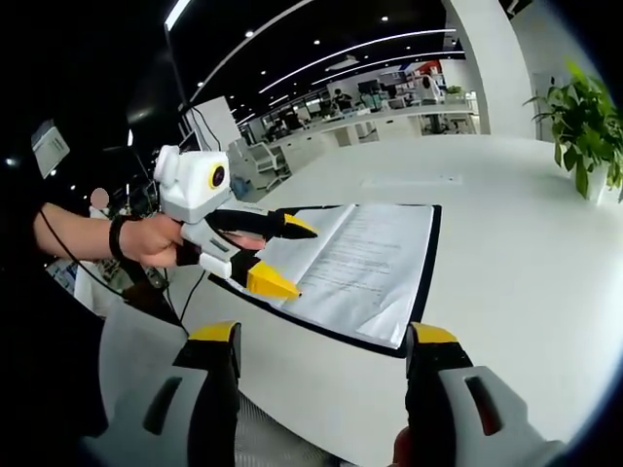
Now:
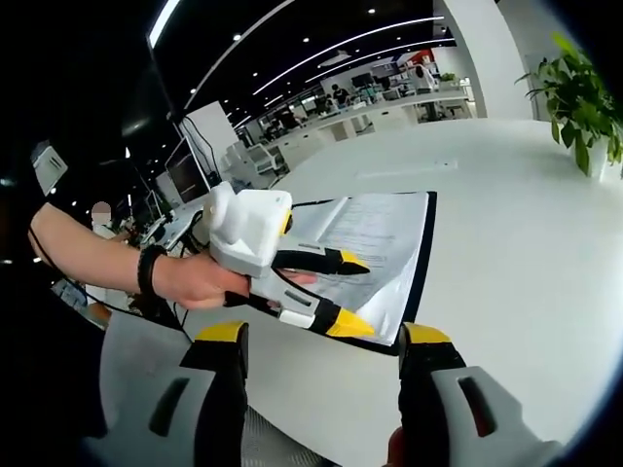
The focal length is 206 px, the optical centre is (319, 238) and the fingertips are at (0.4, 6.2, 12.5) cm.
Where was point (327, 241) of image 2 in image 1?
[336, 246]
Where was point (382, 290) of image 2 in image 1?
[388, 296]
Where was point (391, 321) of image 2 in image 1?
[397, 326]
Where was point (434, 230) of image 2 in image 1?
[438, 241]
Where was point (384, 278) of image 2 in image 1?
[391, 284]
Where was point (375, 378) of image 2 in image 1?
[380, 378]
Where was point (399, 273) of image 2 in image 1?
[405, 281]
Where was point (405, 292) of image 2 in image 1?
[410, 299]
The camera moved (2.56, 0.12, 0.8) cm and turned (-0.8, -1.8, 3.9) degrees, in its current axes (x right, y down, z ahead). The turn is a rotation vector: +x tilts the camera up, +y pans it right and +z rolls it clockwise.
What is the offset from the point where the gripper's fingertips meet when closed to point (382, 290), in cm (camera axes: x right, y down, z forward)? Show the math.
Match in image 1: (388, 296)
Lens distortion: too large to triangulate
Depth by eye ≈ 23.4 cm
Right of the camera ≈ 7.5 cm
Down from the camera ≈ 6.3 cm
Offset = (right, down, depth) − fingertips = (7.5, 6.3, 23.4) − (0.4, 6.2, 12.5) = (7.1, 0.1, 10.9) cm
Would the fingertips close on that exact spot? no
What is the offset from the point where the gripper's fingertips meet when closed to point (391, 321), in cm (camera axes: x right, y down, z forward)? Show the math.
Match in image 1: (397, 326)
Lens distortion: too large to triangulate
Depth by eye ≈ 20.2 cm
Right of the camera ≈ 7.9 cm
Down from the camera ≈ 9.1 cm
Offset = (right, down, depth) − fingertips = (7.9, 9.1, 20.2) − (0.4, 6.2, 12.5) = (7.5, 2.9, 7.7) cm
Would the fingertips close on that exact spot? no
